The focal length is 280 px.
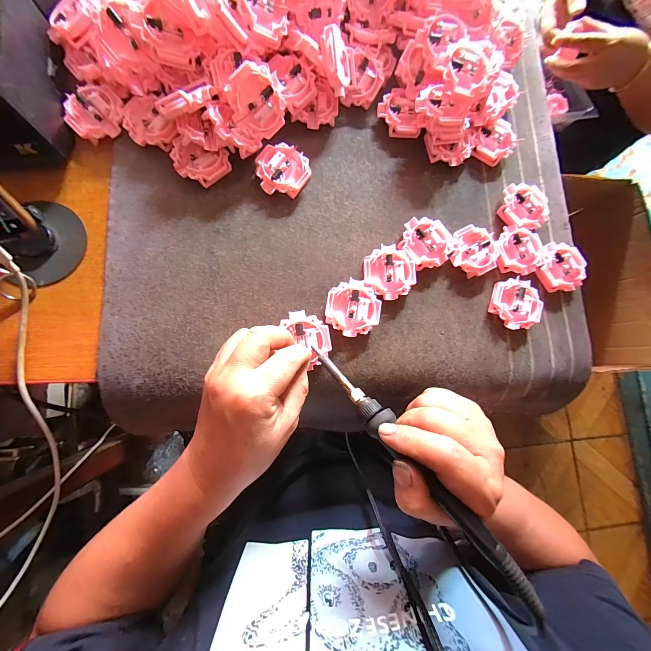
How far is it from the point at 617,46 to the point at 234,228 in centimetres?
71.0

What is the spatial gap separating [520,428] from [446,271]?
1005 mm

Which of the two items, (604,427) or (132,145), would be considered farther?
(604,427)

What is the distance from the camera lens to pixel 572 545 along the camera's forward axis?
0.273m

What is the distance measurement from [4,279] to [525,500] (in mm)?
533

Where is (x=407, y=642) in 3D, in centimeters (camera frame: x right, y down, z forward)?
(5.6, 21.6, 18.8)

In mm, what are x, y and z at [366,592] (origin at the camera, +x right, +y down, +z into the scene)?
(34, 221, 228)

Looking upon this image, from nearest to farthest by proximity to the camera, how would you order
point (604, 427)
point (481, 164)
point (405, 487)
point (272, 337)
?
point (405, 487) < point (272, 337) < point (481, 164) < point (604, 427)

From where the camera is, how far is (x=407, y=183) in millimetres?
308

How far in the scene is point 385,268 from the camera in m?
0.276

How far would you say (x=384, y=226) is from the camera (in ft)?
0.970

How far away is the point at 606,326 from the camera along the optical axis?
637 mm

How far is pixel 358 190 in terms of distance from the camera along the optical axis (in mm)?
298

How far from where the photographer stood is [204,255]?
269 millimetres

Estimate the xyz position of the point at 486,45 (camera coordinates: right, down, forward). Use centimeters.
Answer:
(17.2, -29.9, 29.4)

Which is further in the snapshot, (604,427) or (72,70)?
(604,427)

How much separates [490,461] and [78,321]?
1.158 feet

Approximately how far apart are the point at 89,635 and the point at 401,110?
0.547m

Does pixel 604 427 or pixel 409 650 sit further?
pixel 604 427

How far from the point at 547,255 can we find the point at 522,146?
14.8 cm

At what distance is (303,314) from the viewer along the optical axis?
26.0 cm

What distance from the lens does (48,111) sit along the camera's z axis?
0.819 feet

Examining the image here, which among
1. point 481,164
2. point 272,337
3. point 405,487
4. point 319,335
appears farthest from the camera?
point 481,164
